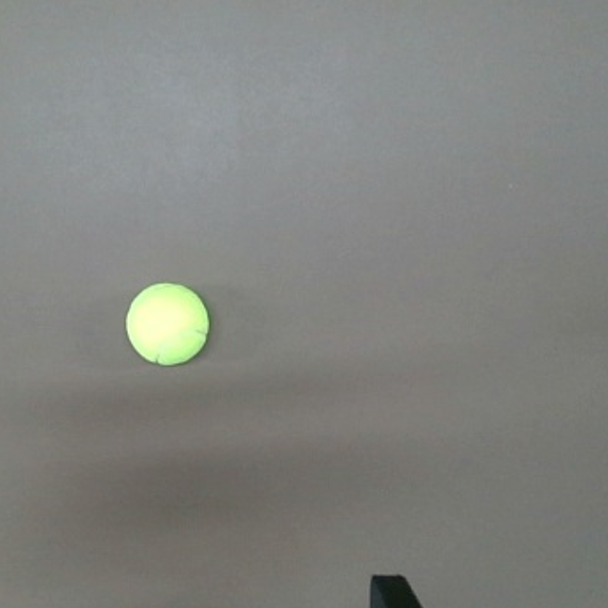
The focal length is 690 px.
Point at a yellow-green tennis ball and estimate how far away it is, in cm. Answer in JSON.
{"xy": [165, 323], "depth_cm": 54.2}
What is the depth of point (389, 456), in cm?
60.7
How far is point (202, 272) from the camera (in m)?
0.586
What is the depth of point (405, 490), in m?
0.611
